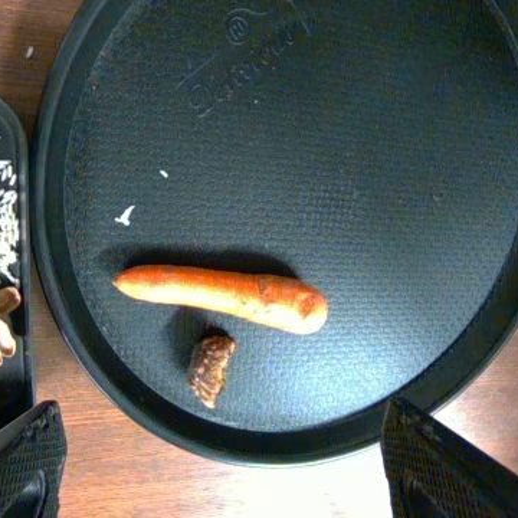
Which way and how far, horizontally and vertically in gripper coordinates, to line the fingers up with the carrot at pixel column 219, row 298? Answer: 0.1 inches to the left, 2.6 inches down
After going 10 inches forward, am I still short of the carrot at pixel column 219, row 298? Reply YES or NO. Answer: NO
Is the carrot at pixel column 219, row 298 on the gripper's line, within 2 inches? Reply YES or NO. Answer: NO
